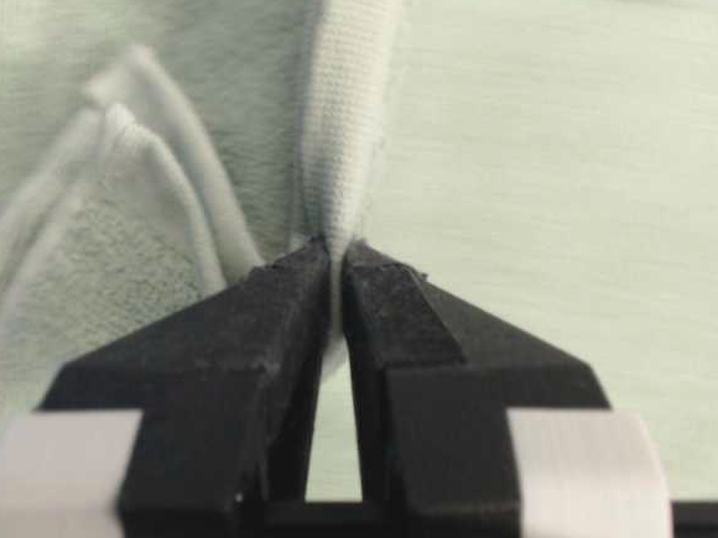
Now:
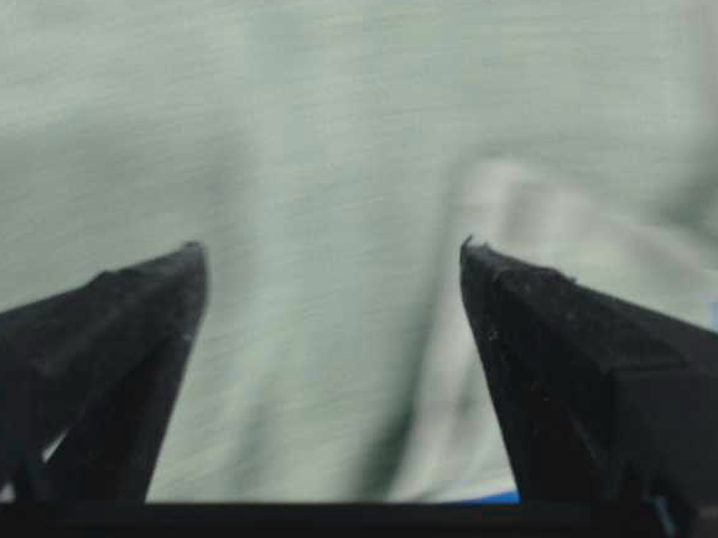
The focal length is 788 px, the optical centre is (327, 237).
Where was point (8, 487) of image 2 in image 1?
on the gripper
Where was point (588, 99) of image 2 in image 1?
out of view
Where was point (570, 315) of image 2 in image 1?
on the gripper
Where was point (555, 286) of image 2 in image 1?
on the gripper
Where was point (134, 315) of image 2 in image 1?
on the gripper
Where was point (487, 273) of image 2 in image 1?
on the gripper
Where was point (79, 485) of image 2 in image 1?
on the gripper
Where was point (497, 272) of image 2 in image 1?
on the gripper
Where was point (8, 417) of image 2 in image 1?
on the gripper
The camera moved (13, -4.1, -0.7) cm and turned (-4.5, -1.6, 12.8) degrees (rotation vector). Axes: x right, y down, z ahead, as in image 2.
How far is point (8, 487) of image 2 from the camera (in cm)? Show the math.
Same point in image 1: it moves with the camera, so can't triangulate
Depth by eye ≈ 8.8 cm
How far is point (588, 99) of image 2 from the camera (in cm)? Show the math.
Same point in image 1: out of view, so can't triangulate
Depth by eye ≈ 25.8 cm
